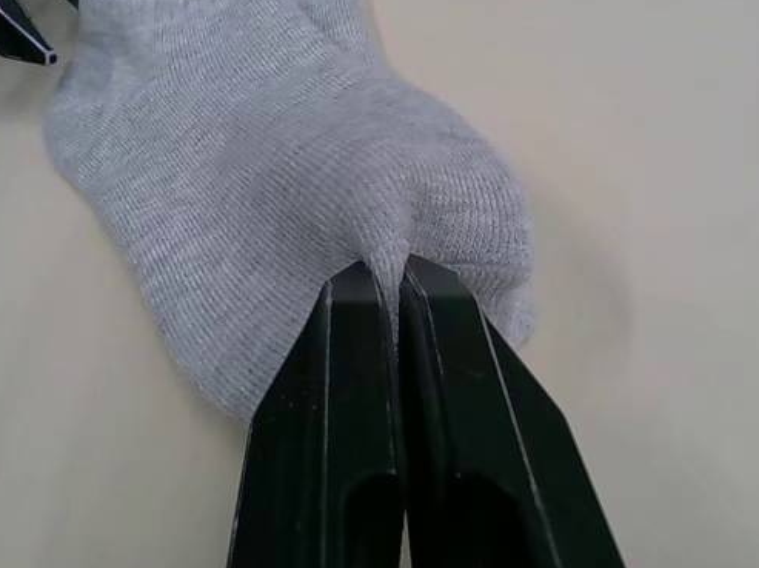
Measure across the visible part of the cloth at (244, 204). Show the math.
True span ~ 8.0 cm
Opposite edges: (134, 273), (426, 92)
Span in pixels = sqrt((426 - 134)**2 + (273 - 92)**2) = 344 px
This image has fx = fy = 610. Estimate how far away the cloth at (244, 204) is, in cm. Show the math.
Depth = focal length * true span / span in pixels = 610 * 8.0 / 344 = 14.2 cm
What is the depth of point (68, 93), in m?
0.197
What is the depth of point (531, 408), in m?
0.064
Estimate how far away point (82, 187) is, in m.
0.172
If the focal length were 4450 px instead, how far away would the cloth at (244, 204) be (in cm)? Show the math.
Depth = focal length * true span / span in pixels = 4450 * 8.0 / 344 = 103.5 cm
